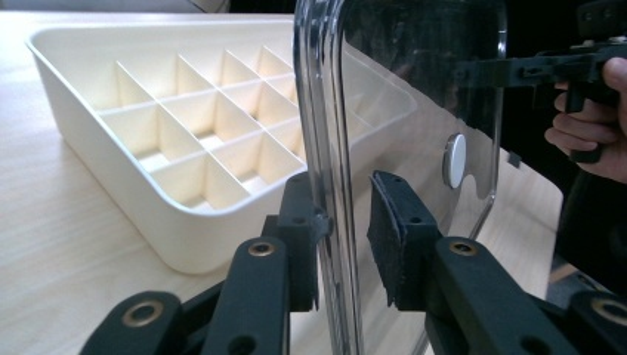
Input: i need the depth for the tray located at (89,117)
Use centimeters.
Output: 18.8
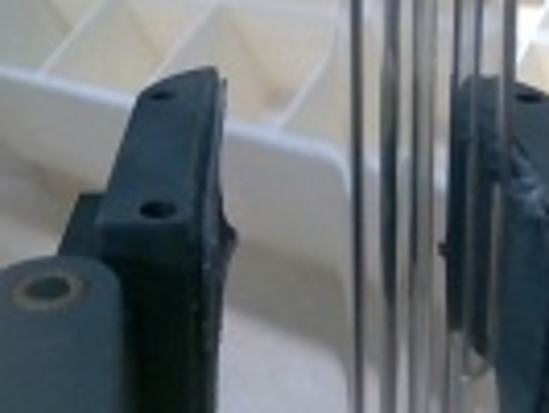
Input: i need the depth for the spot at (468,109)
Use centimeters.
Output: 8.8
